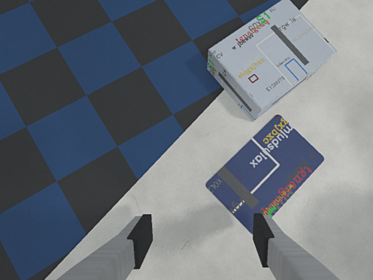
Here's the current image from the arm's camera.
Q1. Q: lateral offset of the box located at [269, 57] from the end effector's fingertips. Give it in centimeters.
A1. 4.9 cm right.

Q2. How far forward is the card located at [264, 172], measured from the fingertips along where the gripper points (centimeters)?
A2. 4.0 cm.

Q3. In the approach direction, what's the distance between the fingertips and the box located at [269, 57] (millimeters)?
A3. 48 mm.

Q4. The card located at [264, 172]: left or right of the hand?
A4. Right.

